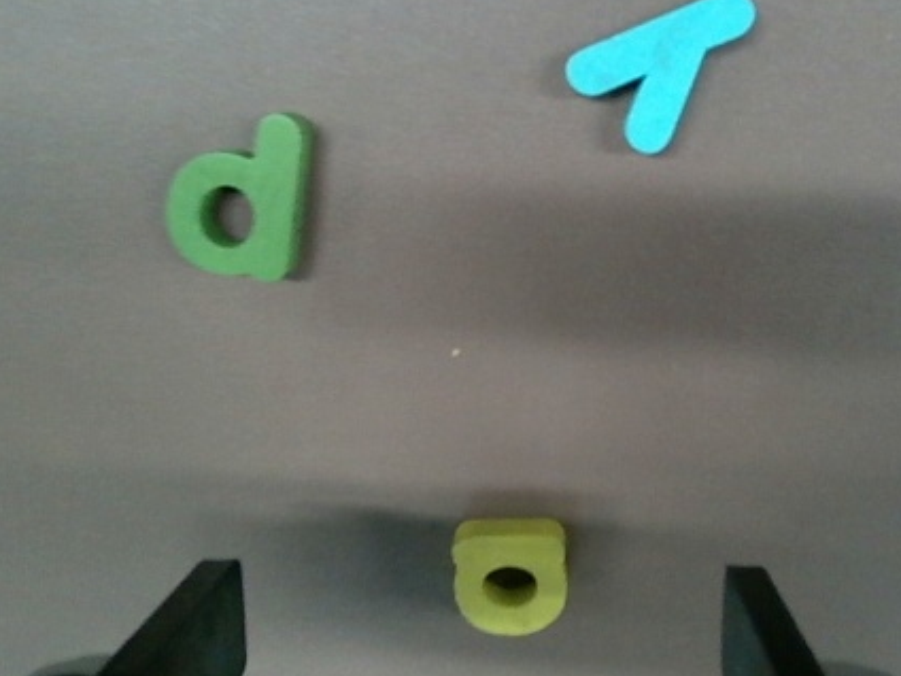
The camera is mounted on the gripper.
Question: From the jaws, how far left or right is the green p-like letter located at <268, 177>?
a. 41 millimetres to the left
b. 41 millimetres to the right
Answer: a

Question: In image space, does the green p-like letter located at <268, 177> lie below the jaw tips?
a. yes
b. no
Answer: b

